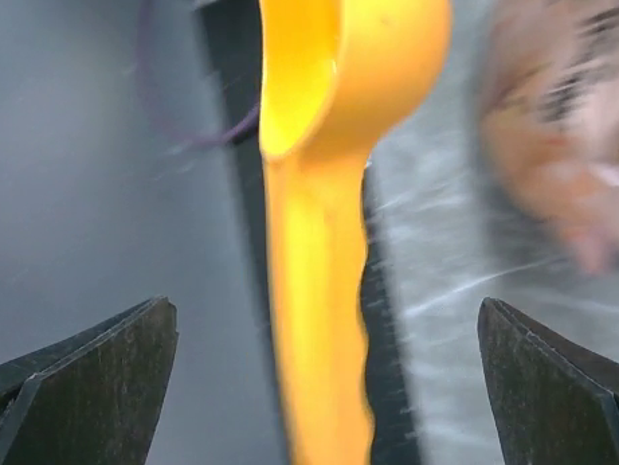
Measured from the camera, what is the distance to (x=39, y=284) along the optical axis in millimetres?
526

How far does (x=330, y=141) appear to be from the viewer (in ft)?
0.414

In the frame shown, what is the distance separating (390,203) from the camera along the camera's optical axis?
0.443 metres

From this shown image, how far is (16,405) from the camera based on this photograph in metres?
0.080

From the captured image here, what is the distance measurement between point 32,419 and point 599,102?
236mm

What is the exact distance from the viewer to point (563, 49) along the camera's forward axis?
0.895ft

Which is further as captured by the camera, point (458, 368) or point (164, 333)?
point (458, 368)

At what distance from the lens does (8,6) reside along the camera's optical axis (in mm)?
544

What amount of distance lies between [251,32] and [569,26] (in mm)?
287

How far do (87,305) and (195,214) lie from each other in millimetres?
140

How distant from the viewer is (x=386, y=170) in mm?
445

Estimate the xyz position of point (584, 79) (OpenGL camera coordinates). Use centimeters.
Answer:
(12.9, 7.2, -23.9)

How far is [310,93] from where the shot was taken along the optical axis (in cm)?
14.8

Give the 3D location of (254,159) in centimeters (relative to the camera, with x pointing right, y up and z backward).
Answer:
(-4.8, 6.4, -47.0)

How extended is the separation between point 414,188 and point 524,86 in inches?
5.82

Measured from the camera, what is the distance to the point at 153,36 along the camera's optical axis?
0.500 meters

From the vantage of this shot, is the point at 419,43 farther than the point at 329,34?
No

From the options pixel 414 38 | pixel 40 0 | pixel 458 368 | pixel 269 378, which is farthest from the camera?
pixel 40 0

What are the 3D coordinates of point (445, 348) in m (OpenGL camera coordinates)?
(0.112, -0.096, -0.427)

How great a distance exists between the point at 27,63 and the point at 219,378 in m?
0.361

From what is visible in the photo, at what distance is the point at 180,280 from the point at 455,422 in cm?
27.0

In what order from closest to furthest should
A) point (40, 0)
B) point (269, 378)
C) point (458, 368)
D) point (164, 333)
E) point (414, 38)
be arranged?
1. point (414, 38)
2. point (164, 333)
3. point (458, 368)
4. point (269, 378)
5. point (40, 0)

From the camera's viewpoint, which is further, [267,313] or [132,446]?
[267,313]
